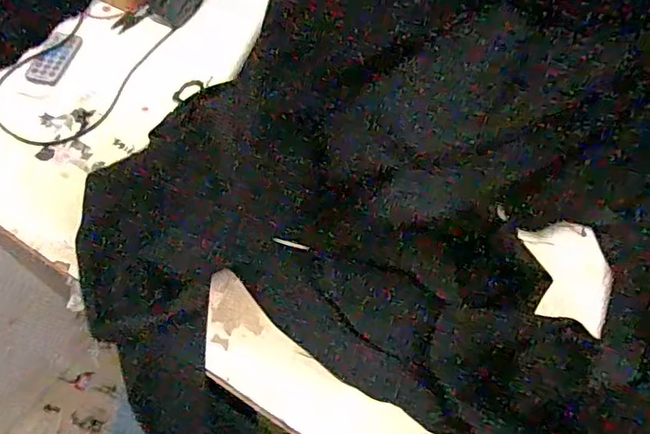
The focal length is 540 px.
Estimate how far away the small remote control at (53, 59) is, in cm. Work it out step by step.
Edge pixels: (75, 32), (42, 85)
True span across the view ≈ 7.3 cm
Span in the image = √((75 - 42)² + (85 - 32)²) = 62 px
Depth = focal length × true span / span in the image = 540 × 7.3 / 62 = 63.6 cm
